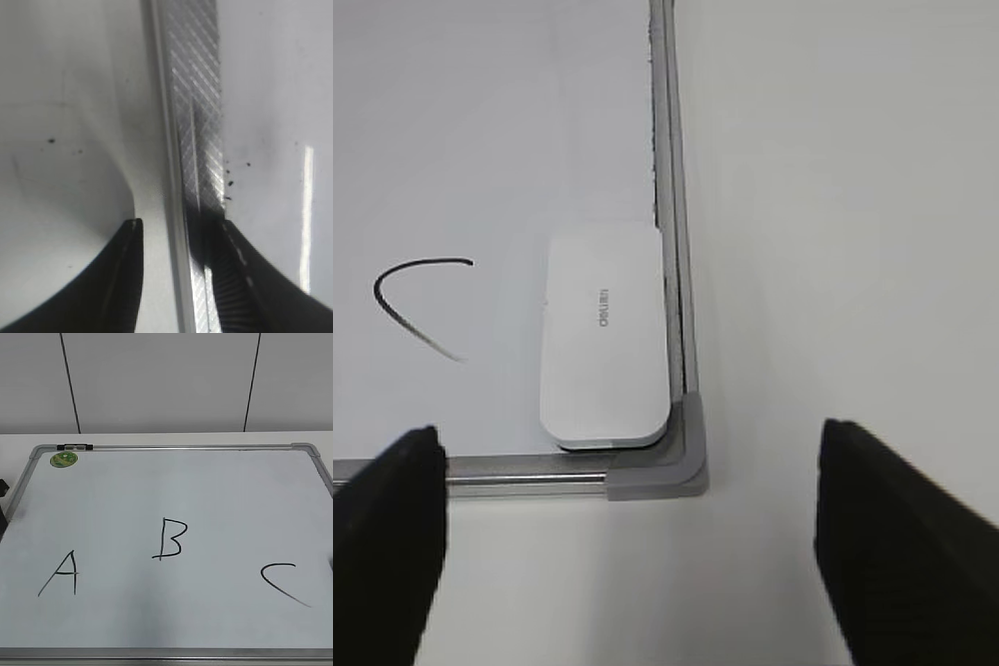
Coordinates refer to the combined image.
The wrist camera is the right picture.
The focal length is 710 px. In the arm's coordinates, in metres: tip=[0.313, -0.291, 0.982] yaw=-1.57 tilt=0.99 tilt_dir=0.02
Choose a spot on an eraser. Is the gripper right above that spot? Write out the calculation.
Eraser: pixel (604, 335)
Spot straight below the gripper: (637, 653)
Error right in the image ≈ -0.014 m
Error up in the image ≈ 0.152 m
Image right, in the arm's axes = (cos(yaw), sin(yaw)) = (cos(-1.57), sin(-1.57)) = (0.001, -1.000)
Image up, in the arm's axes = (-sin(yaw), cos(yaw)) = (1.000, 0.001)
Move = error right * image right + error up * image up = -0.014 * (0.001, -1.000) + 0.152 * (1.000, 0.001) = (0.152, 0.014) m
Goal = tip + move = (0.313, -0.291) + (0.152, 0.014) = (0.465, -0.277) m
Length of the move = sqrt(0.152^2 + 0.014^2) = 0.153 m
Lined up (within 0.02 m)? 0.153 >= 0.02, so no
